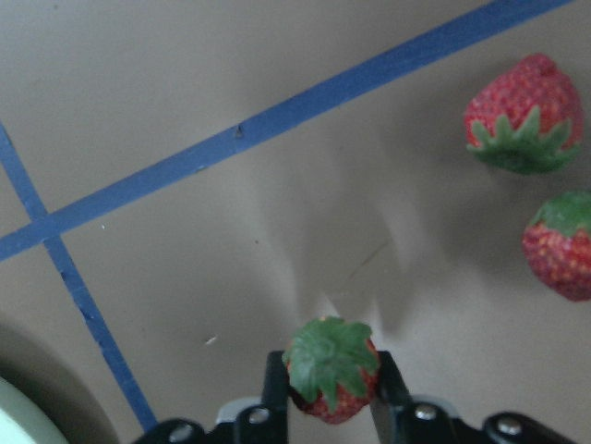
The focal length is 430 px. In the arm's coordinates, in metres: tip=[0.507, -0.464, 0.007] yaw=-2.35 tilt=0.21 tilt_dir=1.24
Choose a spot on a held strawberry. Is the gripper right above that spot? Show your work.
Held strawberry: pixel (330, 370)
Where the gripper would land: (329, 378)
Gap right in the picture: about 0.004 m
Gap up in the picture: about 0.020 m
Picture right, in the arm's axes = (cos(yaw), sin(yaw)) = (cos(-2.35), sin(-2.35)) = (-0.703, -0.711)
Picture up, in the arm's axes = (-sin(yaw), cos(yaw)) = (0.711, -0.703)
Move = gap right * picture right + gap up * picture up = 0.004 * (-0.703, -0.711) + 0.020 * (0.711, -0.703) = (0.011, -0.017) m
New position = tip + move = (0.507, -0.464) + (0.011, -0.017) = (0.518, -0.481) m
Length of the move = sqrt(0.011^2 + (-0.017)^2) = 0.02025 m
Lined up (within 0.02 m)? 0.02025 >= 0.02, so no
